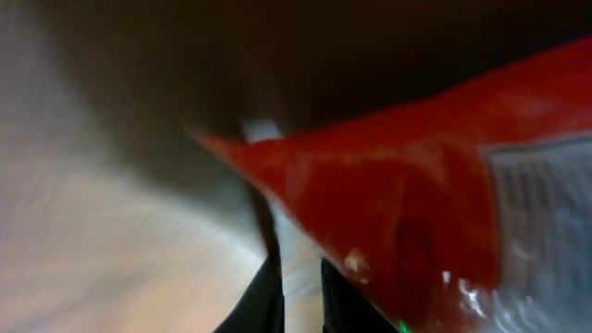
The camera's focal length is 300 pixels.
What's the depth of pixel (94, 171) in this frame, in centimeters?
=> about 6.2cm
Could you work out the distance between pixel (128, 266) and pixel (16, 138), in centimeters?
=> about 4.7cm
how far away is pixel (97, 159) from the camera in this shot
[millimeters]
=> about 60mm
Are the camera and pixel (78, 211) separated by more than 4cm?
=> yep
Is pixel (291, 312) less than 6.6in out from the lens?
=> yep
